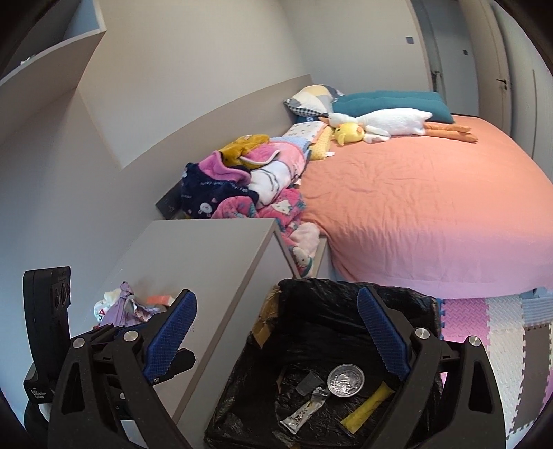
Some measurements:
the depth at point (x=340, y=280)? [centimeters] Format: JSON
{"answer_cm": 92.4}
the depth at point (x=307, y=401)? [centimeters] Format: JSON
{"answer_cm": 37.3}
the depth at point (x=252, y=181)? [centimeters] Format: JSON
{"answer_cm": 75.1}
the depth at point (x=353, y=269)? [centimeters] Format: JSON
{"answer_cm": 84.0}
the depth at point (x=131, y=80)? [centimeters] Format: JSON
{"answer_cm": 48.1}
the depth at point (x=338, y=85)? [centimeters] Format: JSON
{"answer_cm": 213.3}
